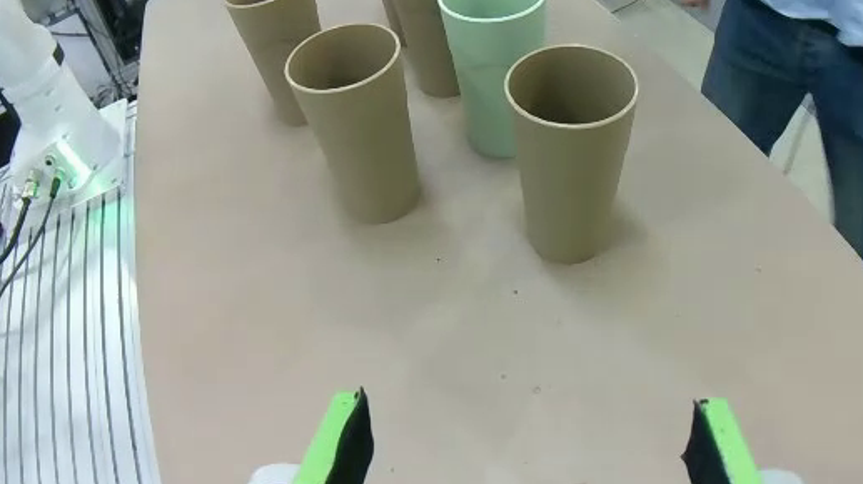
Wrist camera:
- If I'm looking into the lens and want the tan cup at x=351, y=134 moved next to the mint green cup at x=484, y=30, do I move it to my right or left?
- left
- For an arm entering from the right edge of the camera's view, which of the tan cup at x=351, y=134 or the mint green cup at x=484, y=30 is first in line?
- the mint green cup
